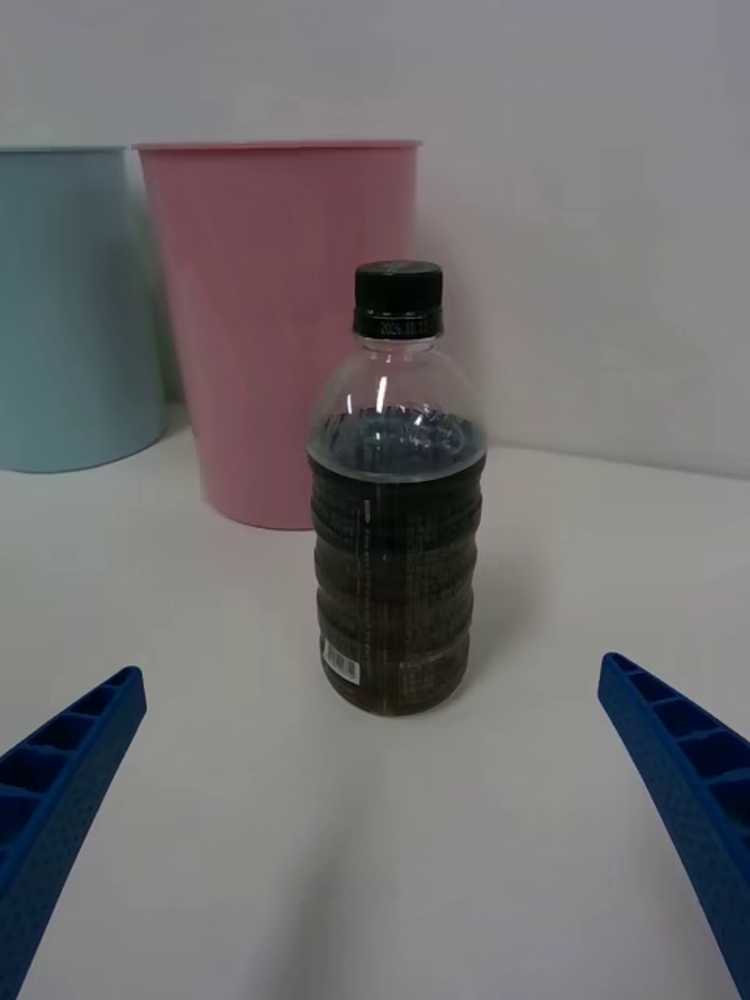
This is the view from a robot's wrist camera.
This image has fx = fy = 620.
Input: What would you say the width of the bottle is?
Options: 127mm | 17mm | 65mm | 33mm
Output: 65mm
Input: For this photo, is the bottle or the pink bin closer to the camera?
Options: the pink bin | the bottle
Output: the bottle
